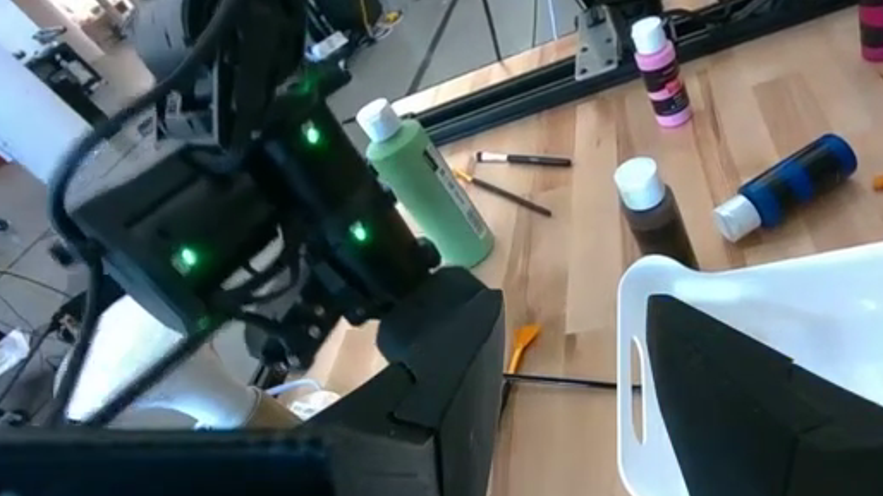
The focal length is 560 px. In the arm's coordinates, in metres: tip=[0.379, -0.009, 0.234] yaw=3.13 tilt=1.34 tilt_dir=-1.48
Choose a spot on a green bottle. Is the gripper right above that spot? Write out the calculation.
Green bottle: at (408, 162)
Spot straight below the gripper: below the image
Offset right in the image: about -0.143 m
Offset up in the image: about 0.297 m
Image right, in the arm's axes = (cos(yaw), sin(yaw)) = (cos(3.13), sin(3.13)) = (-1.000, 0.012)
Image up, in the arm's axes = (-sin(yaw), cos(yaw)) = (-0.012, -1.000)
Move = offset right * image right + offset up * image up = -0.143 * (-1.000, 0.012) + 0.297 * (-0.012, -1.000) = (0.139, -0.299) m
Goal = tip + move = (0.379, -0.009) + (0.139, -0.299) = (0.518, -0.308) m
Length of the move = sqrt(0.139^2 + (-0.299)^2) = 0.330 m
Lined up (within 0.02 m)? 0.330 >= 0.02, so no
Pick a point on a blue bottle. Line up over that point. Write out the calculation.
Blue bottle: at (820, 167)
Spot straight below the gripper: below the image
Offset right in the image: about 0.132 m
Offset up in the image: about 0.248 m
Image right, in the arm's axes = (cos(yaw), sin(yaw)) = (cos(3.13), sin(3.13)) = (-1.000, 0.012)
Image up, in the arm's axes = (-sin(yaw), cos(yaw)) = (-0.012, -1.000)
Move = offset right * image right + offset up * image up = 0.132 * (-1.000, 0.012) + 0.248 * (-0.012, -1.000) = (-0.135, -0.246) m
Goal = tip + move = (0.379, -0.009) + (-0.135, -0.246) = (0.244, -0.255) m
Length of the move = sqrt((-0.135)^2 + (-0.246)^2) = 0.281 m
Lined up already (within 0.02 m)? 0.281 >= 0.02, so no
